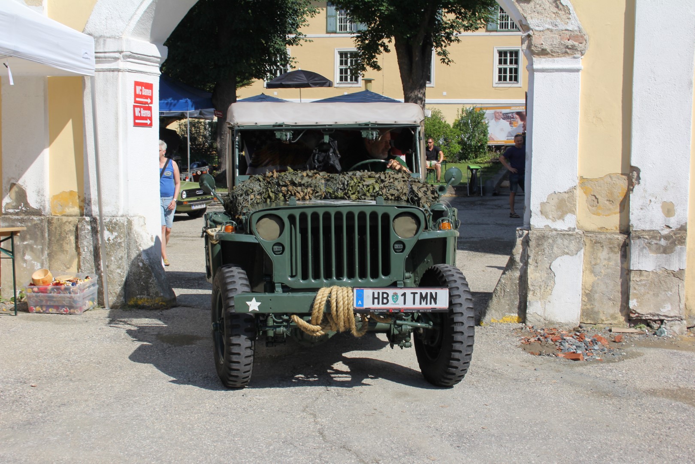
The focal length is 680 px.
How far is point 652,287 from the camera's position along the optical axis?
6.23 m

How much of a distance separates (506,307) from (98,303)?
4.26 m

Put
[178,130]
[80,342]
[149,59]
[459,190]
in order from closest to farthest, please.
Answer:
[80,342] → [149,59] → [459,190] → [178,130]

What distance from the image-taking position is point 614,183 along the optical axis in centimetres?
629

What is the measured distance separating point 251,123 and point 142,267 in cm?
210

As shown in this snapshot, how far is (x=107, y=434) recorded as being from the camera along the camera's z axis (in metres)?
4.02

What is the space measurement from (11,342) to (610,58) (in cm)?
596

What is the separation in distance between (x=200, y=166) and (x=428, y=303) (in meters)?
15.2

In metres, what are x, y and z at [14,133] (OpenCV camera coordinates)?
(-3.56, -1.05, 7.26)

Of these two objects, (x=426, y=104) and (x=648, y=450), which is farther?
(x=426, y=104)

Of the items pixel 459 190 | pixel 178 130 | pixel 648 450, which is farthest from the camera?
pixel 178 130

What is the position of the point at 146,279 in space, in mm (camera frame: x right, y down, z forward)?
(-2132, 504, 7219)

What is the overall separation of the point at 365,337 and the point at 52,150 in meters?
3.93

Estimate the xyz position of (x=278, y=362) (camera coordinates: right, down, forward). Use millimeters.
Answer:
(-555, 1049, 5473)

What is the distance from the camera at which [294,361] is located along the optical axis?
550 centimetres

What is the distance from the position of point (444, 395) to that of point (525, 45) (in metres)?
3.48

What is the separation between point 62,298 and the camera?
691cm

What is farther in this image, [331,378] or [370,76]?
[370,76]

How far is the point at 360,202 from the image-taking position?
4805 mm

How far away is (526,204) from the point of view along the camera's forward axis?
6.53 meters

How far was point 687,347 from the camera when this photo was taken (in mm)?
5988

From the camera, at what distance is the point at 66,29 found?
6438 mm

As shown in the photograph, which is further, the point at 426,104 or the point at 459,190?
the point at 426,104
